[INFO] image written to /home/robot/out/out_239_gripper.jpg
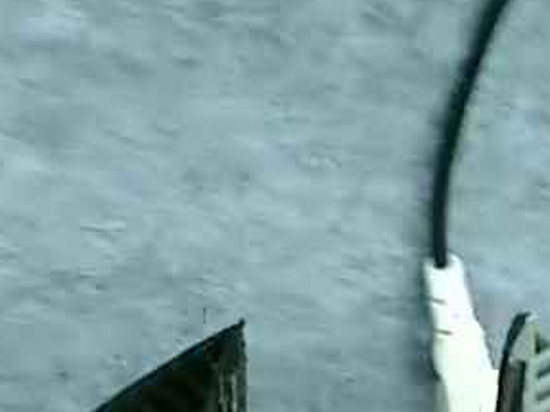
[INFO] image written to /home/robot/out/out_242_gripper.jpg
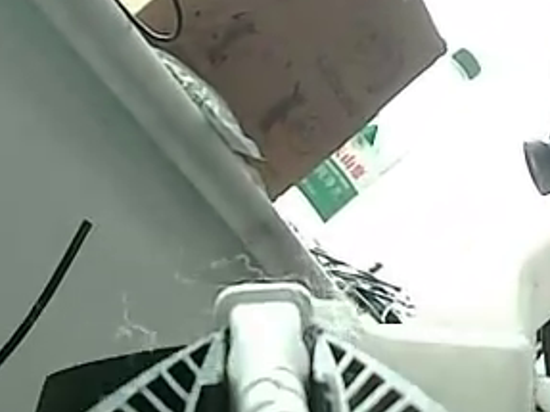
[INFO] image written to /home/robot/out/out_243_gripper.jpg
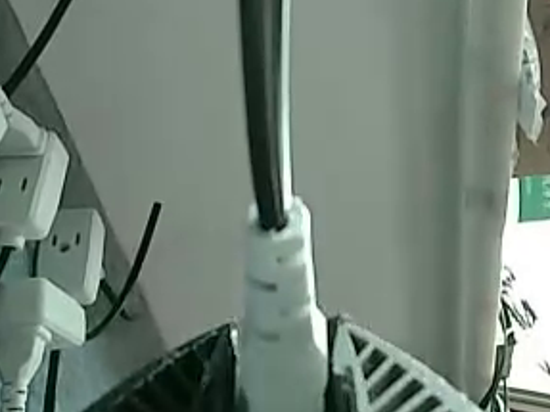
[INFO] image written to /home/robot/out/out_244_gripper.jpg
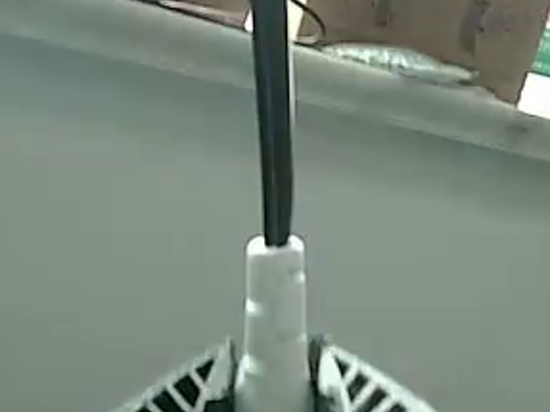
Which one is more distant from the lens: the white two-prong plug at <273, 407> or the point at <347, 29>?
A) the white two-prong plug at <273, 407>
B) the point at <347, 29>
B) the point at <347, 29>

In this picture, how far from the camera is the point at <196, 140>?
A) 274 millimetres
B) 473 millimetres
B) 473 millimetres

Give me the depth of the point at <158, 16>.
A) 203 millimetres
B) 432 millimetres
B) 432 millimetres

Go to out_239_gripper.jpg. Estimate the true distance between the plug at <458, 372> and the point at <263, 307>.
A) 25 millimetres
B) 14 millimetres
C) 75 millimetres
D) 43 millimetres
D) 43 millimetres

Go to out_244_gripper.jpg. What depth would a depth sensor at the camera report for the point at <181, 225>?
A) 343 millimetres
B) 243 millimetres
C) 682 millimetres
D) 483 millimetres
D) 483 millimetres

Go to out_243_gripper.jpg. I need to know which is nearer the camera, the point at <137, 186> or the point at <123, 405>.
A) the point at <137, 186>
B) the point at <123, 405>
B) the point at <123, 405>

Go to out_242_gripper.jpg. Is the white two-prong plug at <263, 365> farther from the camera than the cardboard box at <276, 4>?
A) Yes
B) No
B) No

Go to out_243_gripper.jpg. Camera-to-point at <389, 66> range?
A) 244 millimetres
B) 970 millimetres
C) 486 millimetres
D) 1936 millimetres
C) 486 millimetres

